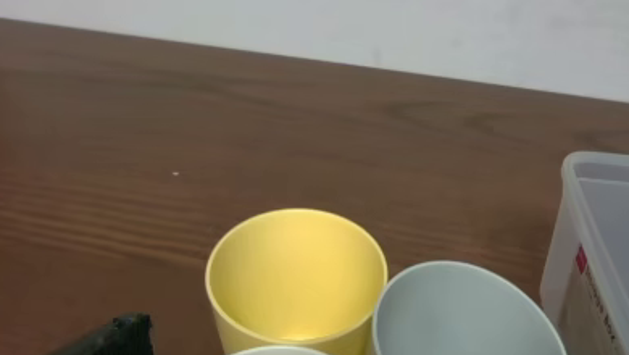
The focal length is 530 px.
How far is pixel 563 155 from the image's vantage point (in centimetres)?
46.2

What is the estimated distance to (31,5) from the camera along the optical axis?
65.4 cm

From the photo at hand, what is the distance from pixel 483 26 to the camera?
21.18 inches

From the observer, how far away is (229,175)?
0.43 meters

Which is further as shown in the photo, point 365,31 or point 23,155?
point 365,31

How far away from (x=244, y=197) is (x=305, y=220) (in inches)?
6.09

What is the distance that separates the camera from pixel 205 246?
1.183ft

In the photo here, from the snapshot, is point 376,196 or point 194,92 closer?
point 376,196

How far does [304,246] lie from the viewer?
26.2 cm

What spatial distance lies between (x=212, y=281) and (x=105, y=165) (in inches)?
9.83

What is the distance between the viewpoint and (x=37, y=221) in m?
0.38

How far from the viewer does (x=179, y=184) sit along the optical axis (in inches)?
16.35

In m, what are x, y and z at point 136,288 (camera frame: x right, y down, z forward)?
(-0.103, 0.065, 0.332)

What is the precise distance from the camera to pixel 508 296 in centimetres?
21.7

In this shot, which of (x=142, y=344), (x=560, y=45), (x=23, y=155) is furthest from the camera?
(x=560, y=45)

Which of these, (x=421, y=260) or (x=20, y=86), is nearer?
(x=421, y=260)

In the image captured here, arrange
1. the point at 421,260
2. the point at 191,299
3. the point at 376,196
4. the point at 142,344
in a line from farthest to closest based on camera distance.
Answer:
the point at 376,196, the point at 421,260, the point at 191,299, the point at 142,344

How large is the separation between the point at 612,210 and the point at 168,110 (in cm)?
38.8

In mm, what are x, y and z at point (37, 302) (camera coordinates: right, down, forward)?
(-153, 70, 323)

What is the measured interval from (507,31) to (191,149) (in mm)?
345

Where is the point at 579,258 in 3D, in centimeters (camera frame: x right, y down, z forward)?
(12.8, 4.0, 23.8)

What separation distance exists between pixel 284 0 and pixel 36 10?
30.3cm

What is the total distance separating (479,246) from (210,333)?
0.19 metres
